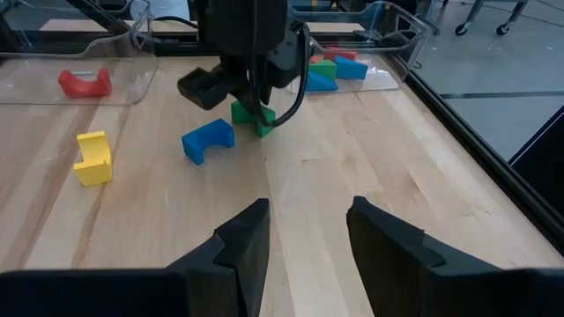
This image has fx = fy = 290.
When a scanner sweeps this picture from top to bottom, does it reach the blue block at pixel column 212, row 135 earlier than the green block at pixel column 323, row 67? no
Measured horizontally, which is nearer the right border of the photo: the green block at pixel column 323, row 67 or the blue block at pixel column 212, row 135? the green block
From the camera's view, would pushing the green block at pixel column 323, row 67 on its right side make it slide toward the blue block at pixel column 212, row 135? yes
